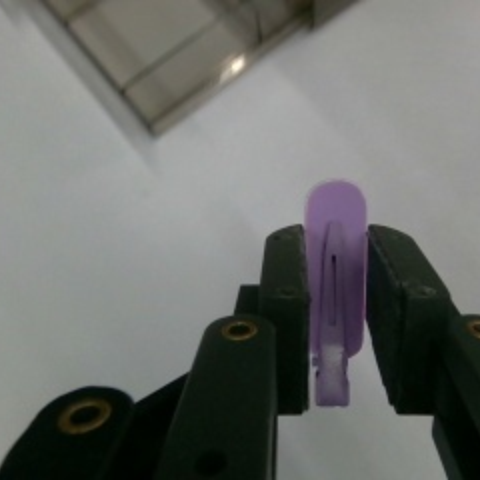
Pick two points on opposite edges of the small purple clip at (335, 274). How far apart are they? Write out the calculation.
True size: about 4.7 cm
Endpoints: (335, 181), (335, 405)
Apparent size = 405 - 181 = 224 px
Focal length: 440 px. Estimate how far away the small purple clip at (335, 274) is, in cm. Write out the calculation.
Distance from the camera = focal length * true size / apparent size = 440 * 4.7 / 224 = 9.2 cm
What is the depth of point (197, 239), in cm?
17.5
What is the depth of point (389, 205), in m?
0.179
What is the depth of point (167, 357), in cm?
16.3
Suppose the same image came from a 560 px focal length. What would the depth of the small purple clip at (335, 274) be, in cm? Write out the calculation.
Distance from the camera = focal length * true size / apparent size = 560 * 4.7 / 224 = 11.8 cm
